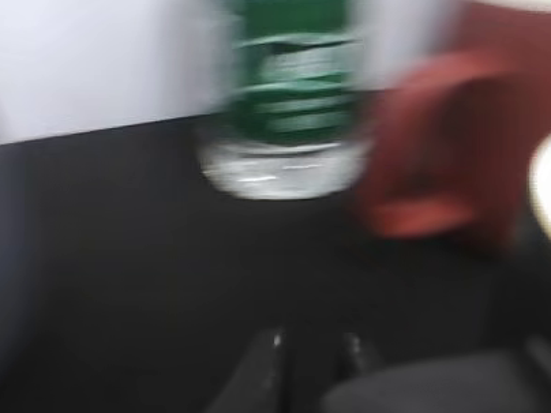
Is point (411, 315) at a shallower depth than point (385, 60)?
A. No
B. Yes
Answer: B
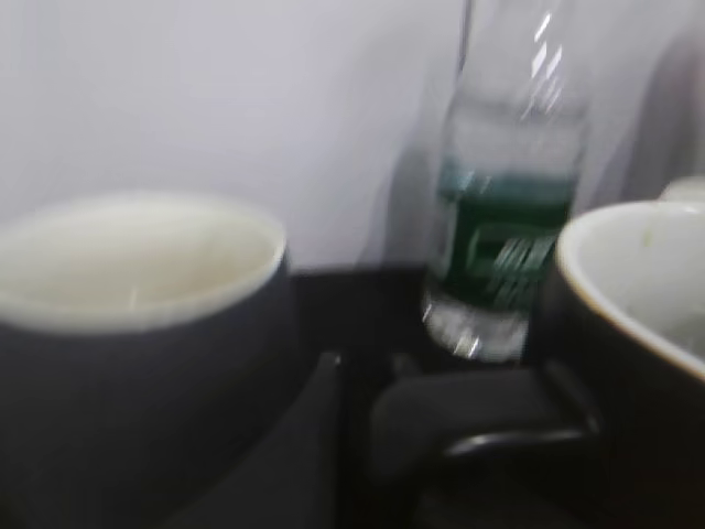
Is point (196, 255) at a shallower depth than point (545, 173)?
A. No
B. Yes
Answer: B
